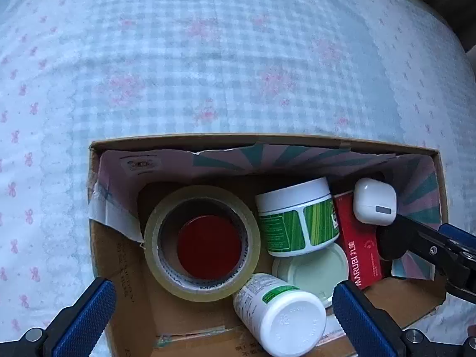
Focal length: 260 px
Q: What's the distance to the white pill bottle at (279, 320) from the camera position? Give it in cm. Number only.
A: 14.8
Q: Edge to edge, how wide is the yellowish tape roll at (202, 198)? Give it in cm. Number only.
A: 9.5
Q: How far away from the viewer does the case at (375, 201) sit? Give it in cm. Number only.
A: 21.3
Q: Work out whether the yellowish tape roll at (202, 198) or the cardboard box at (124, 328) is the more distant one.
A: yellowish tape roll
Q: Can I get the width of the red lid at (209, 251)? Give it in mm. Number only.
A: 52
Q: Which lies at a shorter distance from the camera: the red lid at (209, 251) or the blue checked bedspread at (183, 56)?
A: red lid
